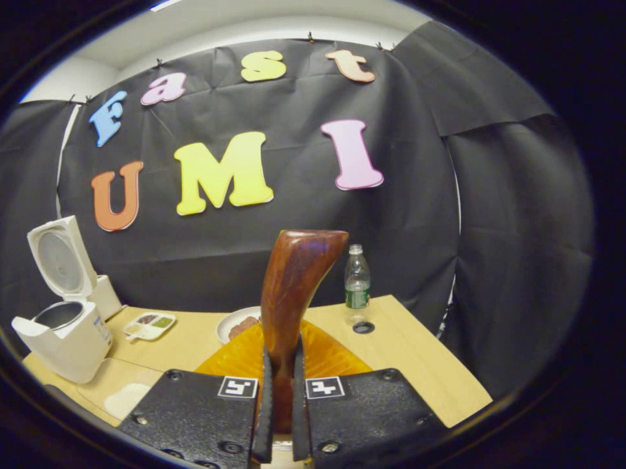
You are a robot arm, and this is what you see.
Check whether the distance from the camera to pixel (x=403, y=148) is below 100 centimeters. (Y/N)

Y.

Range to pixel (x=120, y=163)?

About 52.9 centimeters.

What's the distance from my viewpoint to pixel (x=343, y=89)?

About 67.5 centimeters.

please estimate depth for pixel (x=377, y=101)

About 67.0 centimeters.

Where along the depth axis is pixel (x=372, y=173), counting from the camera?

About 69.8 centimeters.

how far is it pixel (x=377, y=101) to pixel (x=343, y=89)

About 15.3 centimeters.

